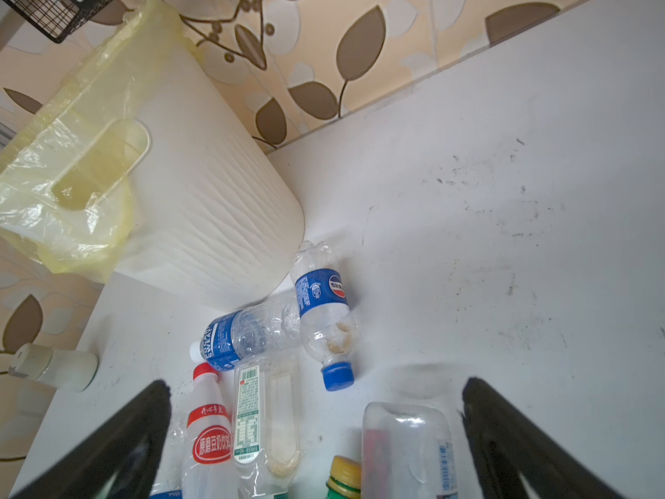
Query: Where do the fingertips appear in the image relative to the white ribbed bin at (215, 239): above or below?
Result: below
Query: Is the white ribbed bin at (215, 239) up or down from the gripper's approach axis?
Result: down
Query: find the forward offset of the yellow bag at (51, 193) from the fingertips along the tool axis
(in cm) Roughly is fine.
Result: 15 cm
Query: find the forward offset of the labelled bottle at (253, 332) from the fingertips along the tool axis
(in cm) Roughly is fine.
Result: 19 cm
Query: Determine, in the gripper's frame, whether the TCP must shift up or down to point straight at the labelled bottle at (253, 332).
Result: down
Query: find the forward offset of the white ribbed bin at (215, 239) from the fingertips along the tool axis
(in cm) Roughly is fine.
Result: 23 cm
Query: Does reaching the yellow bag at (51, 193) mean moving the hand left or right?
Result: left
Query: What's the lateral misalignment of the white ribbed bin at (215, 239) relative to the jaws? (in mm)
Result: left by 114 mm
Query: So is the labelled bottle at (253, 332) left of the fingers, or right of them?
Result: left
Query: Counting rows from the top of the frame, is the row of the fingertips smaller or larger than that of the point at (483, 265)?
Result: larger
